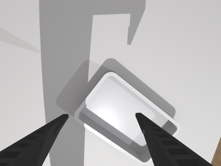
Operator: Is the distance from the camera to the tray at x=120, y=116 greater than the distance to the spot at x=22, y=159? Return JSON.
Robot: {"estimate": true}
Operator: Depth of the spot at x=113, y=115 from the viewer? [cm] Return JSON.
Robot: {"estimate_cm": 26.3}
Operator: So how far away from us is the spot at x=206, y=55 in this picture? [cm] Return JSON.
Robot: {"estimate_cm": 25.0}
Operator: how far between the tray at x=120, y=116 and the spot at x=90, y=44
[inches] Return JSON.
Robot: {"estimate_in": 6.3}
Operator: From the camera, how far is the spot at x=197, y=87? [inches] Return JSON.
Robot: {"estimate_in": 10.3}
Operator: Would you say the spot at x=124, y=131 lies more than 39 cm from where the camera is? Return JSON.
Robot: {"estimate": false}
